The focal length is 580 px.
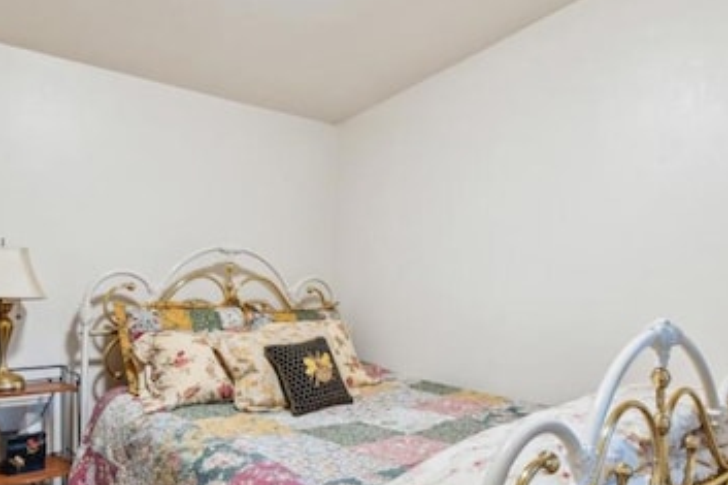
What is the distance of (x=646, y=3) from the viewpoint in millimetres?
2517

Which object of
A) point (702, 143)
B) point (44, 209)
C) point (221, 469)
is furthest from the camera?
point (44, 209)

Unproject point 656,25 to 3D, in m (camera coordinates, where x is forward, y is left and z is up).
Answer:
(2.48, -1.15, 0.85)

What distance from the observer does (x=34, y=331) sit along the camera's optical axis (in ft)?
8.77

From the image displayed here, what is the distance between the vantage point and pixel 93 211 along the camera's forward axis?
2910 millimetres

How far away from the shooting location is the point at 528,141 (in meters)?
2.87

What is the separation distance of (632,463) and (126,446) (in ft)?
5.90

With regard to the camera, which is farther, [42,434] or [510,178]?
[510,178]

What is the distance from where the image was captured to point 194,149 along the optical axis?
11.0 ft

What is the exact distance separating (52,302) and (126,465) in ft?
3.39

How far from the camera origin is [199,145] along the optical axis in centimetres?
336

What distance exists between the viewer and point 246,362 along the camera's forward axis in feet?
8.43

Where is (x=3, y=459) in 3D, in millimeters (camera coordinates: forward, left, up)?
(2477, 1680, -1007)

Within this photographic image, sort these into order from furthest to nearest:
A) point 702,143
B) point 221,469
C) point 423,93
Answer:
point 423,93, point 702,143, point 221,469

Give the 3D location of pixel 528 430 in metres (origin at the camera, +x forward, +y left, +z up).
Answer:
(1.04, -0.30, -0.34)

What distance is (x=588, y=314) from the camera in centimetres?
256

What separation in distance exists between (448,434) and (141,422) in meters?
1.21

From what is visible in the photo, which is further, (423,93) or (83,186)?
(423,93)

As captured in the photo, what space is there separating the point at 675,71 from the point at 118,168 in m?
2.61

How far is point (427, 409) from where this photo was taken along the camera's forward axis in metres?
2.49

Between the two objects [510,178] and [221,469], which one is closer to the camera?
[221,469]

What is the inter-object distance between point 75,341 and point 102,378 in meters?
0.24

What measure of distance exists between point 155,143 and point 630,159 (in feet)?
7.75
